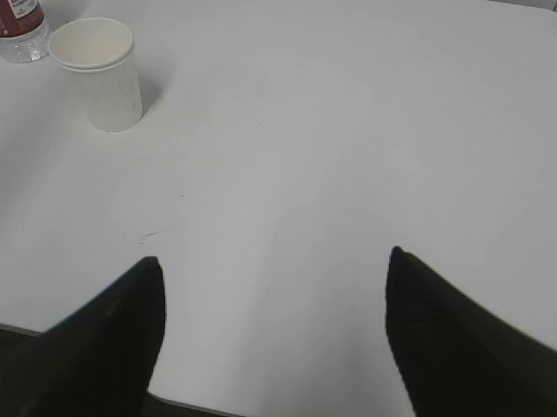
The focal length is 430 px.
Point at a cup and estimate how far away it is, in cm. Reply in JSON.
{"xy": [91, 48], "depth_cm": 41.5}
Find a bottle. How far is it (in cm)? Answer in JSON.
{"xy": [23, 26], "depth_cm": 46.5}
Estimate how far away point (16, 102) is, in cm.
46.1
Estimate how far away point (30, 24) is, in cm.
46.9
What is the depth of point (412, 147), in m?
0.453
